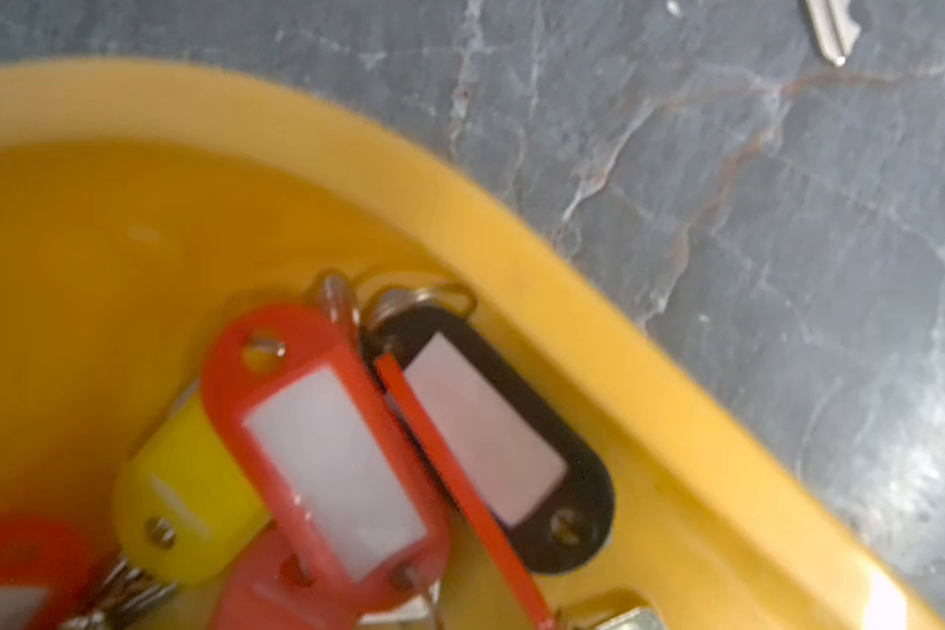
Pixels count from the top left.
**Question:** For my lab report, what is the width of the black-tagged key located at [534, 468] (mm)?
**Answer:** 16 millimeters

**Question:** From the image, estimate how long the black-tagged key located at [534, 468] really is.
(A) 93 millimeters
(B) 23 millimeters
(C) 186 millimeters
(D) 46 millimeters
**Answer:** D

